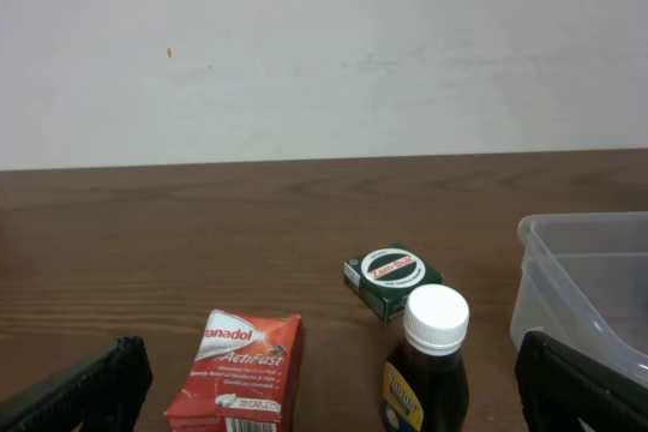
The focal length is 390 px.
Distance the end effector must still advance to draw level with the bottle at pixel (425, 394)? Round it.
3 inches
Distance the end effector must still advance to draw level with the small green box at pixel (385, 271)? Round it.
9 inches
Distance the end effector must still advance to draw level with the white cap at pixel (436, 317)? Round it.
3 inches
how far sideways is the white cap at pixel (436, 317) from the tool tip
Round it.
right 2 inches
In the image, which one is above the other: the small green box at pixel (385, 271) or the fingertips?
the small green box at pixel (385, 271)
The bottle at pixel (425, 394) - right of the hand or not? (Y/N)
Y
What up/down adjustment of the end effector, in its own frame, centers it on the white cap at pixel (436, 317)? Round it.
down 2 inches
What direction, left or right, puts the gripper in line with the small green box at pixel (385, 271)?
right
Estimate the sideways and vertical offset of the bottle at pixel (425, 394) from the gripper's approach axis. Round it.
right 2 inches; down 4 inches
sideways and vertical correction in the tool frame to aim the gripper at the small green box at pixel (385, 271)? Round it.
right 2 inches; down 5 inches
